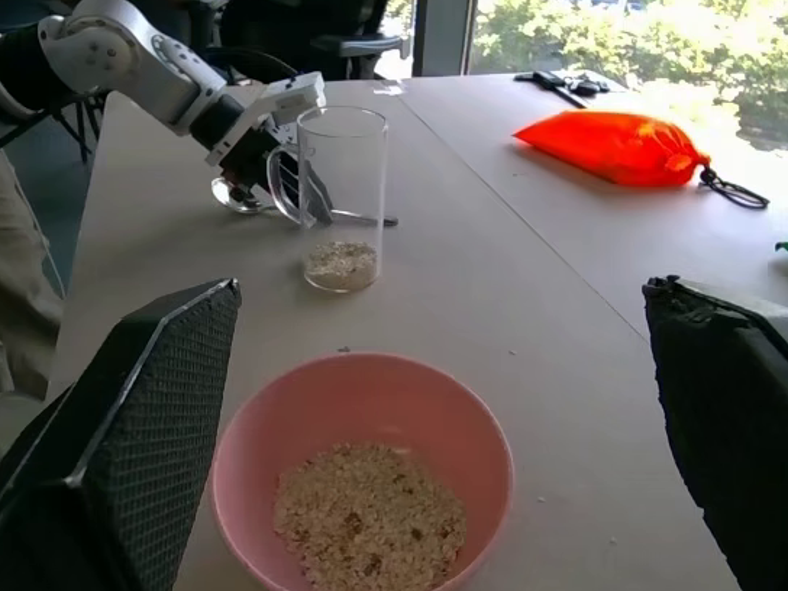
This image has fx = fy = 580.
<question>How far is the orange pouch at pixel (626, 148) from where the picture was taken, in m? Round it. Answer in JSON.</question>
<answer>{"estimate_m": 0.61}</answer>
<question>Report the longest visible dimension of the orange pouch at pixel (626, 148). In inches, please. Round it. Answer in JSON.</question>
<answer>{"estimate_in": 8}</answer>
